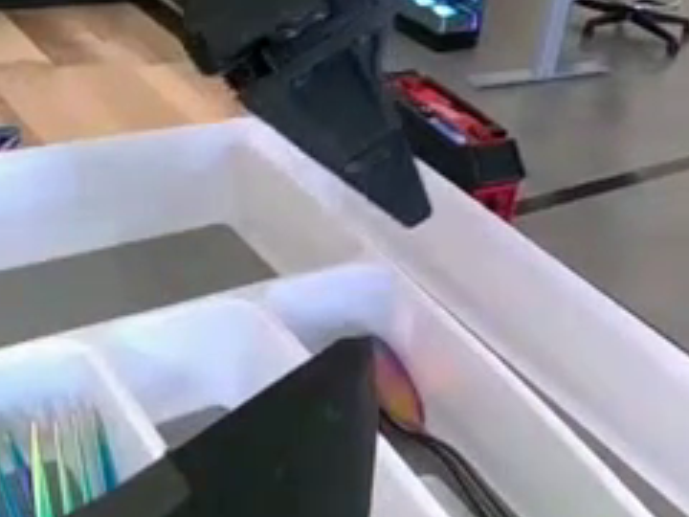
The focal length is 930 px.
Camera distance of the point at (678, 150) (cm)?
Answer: 308.7 centimetres
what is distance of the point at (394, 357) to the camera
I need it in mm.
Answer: 382 millimetres
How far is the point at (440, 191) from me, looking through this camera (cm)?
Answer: 45.4 centimetres
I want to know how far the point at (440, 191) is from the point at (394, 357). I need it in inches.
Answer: 4.2 inches
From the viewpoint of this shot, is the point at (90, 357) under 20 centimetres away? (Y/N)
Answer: N
